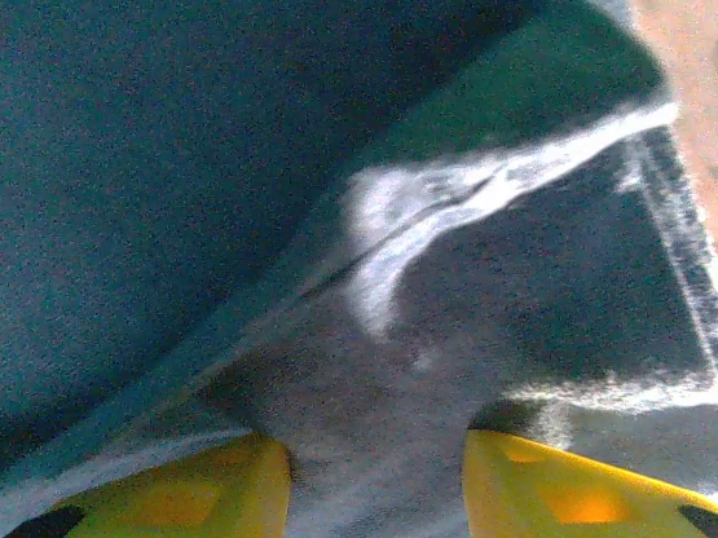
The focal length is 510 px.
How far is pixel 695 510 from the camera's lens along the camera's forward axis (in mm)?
61

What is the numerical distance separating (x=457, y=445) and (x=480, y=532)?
0.046 feet

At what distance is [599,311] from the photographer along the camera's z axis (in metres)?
0.07

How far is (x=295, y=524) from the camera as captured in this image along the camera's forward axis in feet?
0.31

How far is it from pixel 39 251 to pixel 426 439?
0.204 ft

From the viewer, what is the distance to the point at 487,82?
0.163 ft

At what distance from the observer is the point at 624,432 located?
0.08m

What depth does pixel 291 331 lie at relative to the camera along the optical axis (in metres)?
0.07

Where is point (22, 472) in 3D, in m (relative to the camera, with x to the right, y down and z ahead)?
(-0.055, 0.033, 0.083)

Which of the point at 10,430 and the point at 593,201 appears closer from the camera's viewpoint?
the point at 593,201

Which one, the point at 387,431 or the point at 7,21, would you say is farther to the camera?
the point at 387,431

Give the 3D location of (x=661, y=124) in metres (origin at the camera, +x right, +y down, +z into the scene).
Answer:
(0.033, -0.016, 0.053)

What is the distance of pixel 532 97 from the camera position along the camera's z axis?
0.05 meters

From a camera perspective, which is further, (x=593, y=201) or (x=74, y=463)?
(x=74, y=463)

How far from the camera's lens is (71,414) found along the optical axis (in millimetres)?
79

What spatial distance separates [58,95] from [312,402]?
5.2cm

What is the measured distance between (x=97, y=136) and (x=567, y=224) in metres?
0.06

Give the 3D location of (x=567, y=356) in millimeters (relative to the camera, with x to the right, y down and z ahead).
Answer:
(30, 13, 73)

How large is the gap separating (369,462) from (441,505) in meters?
0.02

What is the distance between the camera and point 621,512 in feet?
0.21

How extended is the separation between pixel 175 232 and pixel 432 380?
4.2 centimetres
